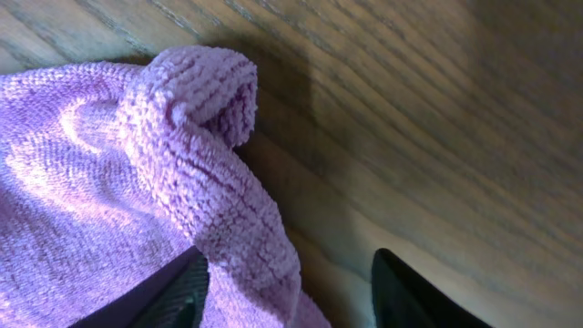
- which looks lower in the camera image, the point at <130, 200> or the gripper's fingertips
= the gripper's fingertips
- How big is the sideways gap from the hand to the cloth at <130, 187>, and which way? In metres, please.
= 0.058 to the left
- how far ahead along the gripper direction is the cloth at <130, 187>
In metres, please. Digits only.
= 0.022
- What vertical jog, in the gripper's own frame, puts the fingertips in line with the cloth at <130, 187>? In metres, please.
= 0.018 up
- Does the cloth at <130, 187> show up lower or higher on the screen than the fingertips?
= higher
